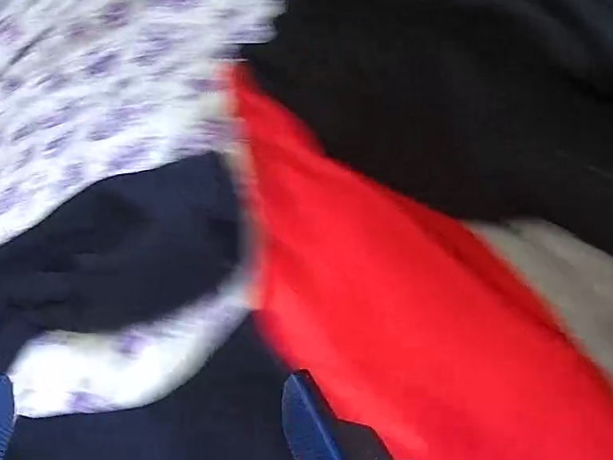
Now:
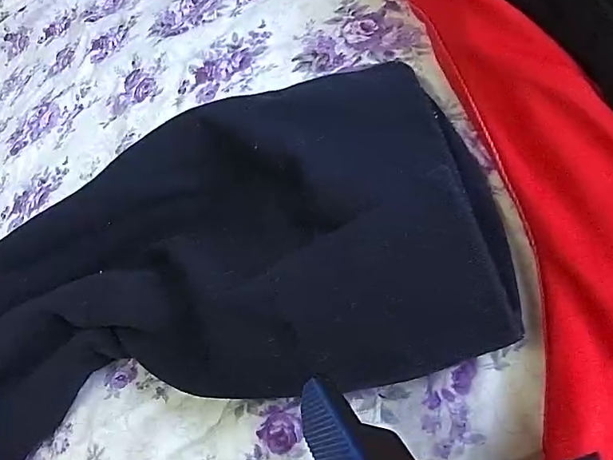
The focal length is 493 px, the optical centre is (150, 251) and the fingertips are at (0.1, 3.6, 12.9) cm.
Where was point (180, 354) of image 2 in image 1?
[85, 324]
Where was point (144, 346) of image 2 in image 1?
[58, 315]
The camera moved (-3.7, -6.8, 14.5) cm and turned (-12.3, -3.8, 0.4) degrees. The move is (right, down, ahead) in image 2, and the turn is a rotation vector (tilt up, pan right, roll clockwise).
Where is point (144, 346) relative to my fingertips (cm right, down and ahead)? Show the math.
Match in image 1: (58, 315)
Lens distortion: small
Without the rotation = (58, 315) rotated by (12.3, 3.8, -0.4) degrees = (92, 209)
Disparity in y = 209 - 346 = -137 px
Pixels from centre = 209 - 251 = -42 px
Depth = (focal length * move down - pixels from centre * move ahead) / disparity = (493 * (-6.8) - (-42) * 14.5) / (-137) = (-3352.4 - (-609)) / (-137) = -2743.4 / (-137) = 20.0 cm
Right of the camera = (x - centre x) * depth / focal length = (144 - 150) * 20.0 / 493 = -0.2 cm
Down from the camera = (y - centre y) * depth / focal length = (346 - 251) * 20.0 / 493 = 3.9 cm
Offset = (right, down, depth) - fingertips = (-0.2, 3.9, 20.0) - (0.1, 3.6, 12.9) = (-0.3, 0.3, 7.1) cm
Would closing now pinch that exact spot? no
